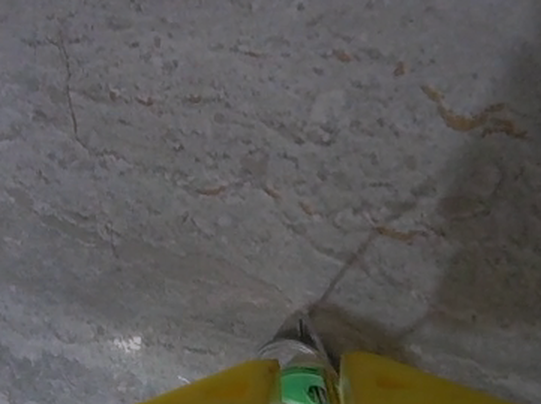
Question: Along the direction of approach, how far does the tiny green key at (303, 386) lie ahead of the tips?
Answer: 0.8 centimeters

